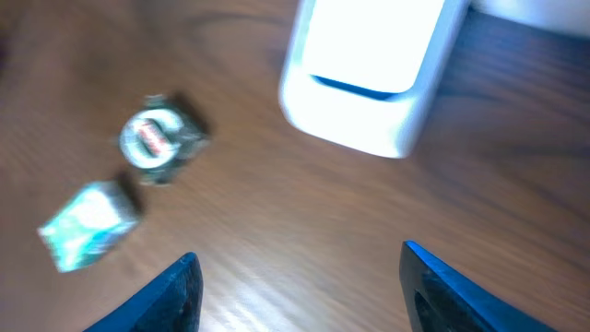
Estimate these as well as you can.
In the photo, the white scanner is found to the right of the gripper.
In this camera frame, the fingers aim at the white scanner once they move up.
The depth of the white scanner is 18.3 centimeters.
